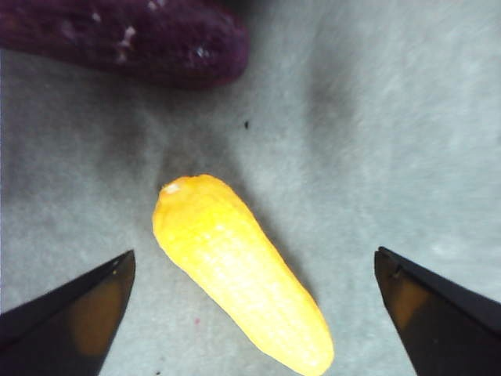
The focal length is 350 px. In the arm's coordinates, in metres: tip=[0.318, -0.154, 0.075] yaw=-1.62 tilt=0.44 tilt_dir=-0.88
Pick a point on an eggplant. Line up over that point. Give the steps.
Eggplant: at (124, 38)
Going straight down, the gripper lands at: (238, 246)
Gap right in the picture ≈ -0.044 m
Gap up in the picture ≈ 0.085 m
Picture right, in the arm's axes = (cos(yaw), sin(yaw)) = (cos(-1.62), sin(-1.62)) = (-0.049, -0.999)
Picture up, in the arm's axes = (-sin(yaw), cos(yaw)) = (0.999, -0.049)
Move = gap right × picture right + gap up × picture up = -0.044 × (-0.049, -0.999) + 0.085 × (0.999, -0.049) = (0.087, 0.040) m
New position = tip + move = (0.318, -0.154) + (0.087, 0.040) = (0.405, -0.114) m
Length of the move = √(0.087² + 0.040²) = 0.096 m
Lined up to begin with (within 0.02 m)? 0.096 ≥ 0.02, so no
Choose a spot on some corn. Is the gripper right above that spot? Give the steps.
Corn: at (239, 270)
Going straight down, the gripper lands at: (238, 246)
Gap right in the picture ≈ 0.000 m
Gap up in the picture ≈ -0.011 m
Picture right, in the arm's axes = (cos(yaw), sin(yaw)) = (cos(-1.62), sin(-1.62)) = (-0.049, -0.999)
Picture up, in the arm's axes = (-sin(yaw), cos(yaw)) = (0.999, -0.049)
Move = gap right × picture right + gap up × picture up = 0.000 × (-0.049, -0.999) + (-0.011) × (0.999, -0.049) = (-0.011, 0.001) m
New position = tip + move = (0.318, -0.154) + (-0.011, 0.001) = (0.307, -0.153) m
Length of the move = √((-0.011)² + 0.001²) = 0.011 m
Lined up (within 0.02 m)? 0.011 < 0.02, so yes
